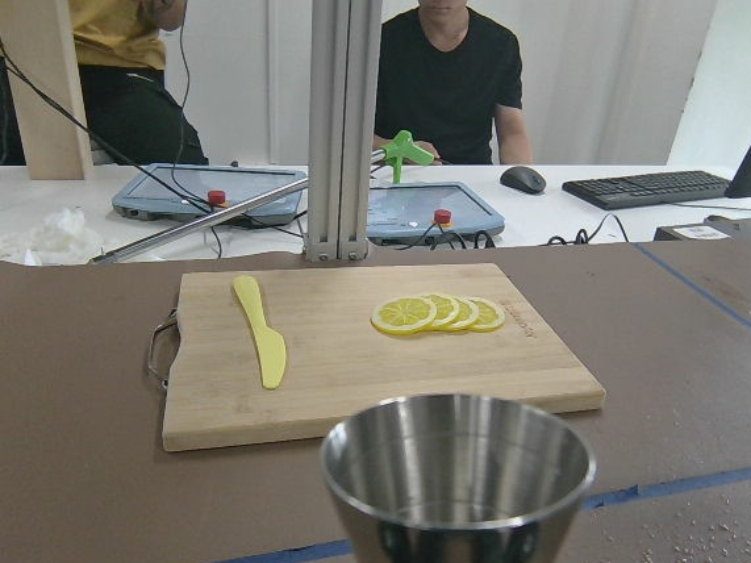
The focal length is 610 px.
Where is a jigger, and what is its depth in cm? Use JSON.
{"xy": [457, 489], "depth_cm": 15.1}
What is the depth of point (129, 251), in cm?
84.9
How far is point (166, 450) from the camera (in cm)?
40.8
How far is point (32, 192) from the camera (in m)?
1.079
